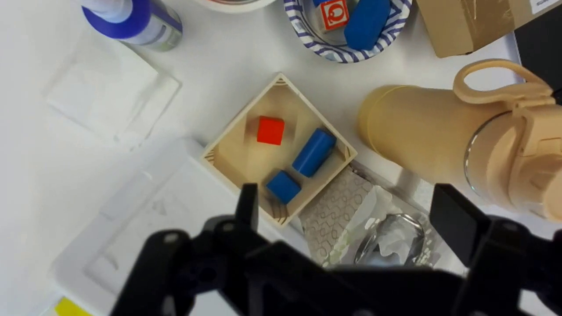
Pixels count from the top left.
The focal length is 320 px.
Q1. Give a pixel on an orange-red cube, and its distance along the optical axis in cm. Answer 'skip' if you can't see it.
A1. (270, 130), 40 cm

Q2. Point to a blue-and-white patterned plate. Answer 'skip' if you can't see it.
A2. (342, 57)

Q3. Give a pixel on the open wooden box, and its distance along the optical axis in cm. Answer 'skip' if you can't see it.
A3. (221, 174), 41 cm

